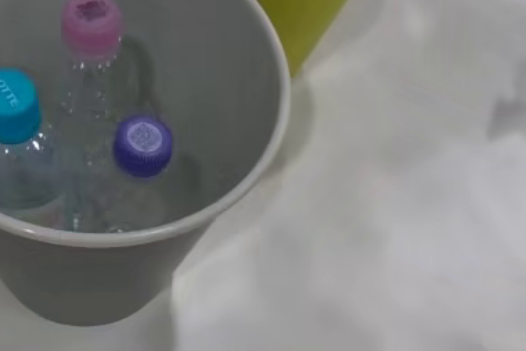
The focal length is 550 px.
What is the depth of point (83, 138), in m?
0.33
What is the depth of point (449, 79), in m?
0.64
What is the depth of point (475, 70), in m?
0.66
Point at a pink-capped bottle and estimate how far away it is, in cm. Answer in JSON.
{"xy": [92, 24], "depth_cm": 29.5}
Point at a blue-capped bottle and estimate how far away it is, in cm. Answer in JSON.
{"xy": [7, 106], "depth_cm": 27.3}
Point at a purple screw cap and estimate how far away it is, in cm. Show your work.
Pixel: (144, 146)
Endpoints: (143, 117), (143, 176)
Span in the image = 176 - 117 = 59 px
True span ≈ 3.2 cm
Distance = focal length · true span / span in the image = 550 · 3.2 / 59 = 29.8 cm
